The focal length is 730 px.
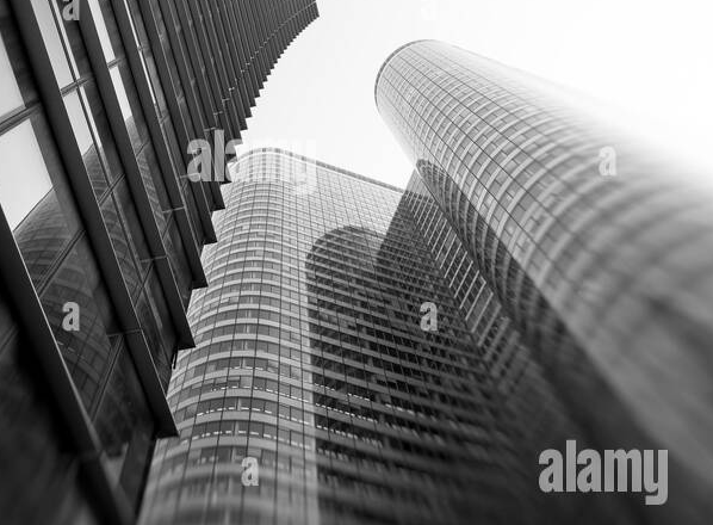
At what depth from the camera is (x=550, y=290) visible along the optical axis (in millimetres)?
45694

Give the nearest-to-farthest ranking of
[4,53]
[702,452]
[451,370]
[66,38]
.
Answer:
[4,53] < [66,38] < [702,452] < [451,370]

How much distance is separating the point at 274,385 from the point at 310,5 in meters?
48.7

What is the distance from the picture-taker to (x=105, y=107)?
1204cm

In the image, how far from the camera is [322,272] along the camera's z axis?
6816 centimetres

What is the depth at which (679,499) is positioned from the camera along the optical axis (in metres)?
32.3

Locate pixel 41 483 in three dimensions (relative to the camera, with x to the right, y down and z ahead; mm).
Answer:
(-3508, 2440, 7818)

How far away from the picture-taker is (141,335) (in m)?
11.7

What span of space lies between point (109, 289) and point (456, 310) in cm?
6883

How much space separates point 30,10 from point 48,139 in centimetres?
171

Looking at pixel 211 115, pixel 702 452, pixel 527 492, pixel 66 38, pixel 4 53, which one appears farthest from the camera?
pixel 527 492

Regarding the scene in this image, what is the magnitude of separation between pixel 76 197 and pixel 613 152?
160ft

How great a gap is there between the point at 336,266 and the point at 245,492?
39754 mm

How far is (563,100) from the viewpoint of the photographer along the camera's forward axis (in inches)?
2926

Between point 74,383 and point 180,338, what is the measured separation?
262 inches

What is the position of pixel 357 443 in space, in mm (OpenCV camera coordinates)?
(-298, 11148, 46837)

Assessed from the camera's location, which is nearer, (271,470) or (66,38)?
(66,38)

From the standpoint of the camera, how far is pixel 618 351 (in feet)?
124

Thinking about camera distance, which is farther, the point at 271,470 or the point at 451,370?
the point at 451,370

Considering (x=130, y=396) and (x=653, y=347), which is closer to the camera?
(x=130, y=396)

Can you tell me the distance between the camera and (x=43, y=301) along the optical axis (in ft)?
27.5

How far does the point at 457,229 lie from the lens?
7310 cm

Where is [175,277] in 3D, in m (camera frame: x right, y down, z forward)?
(-3.97, 0.31, 15.47)
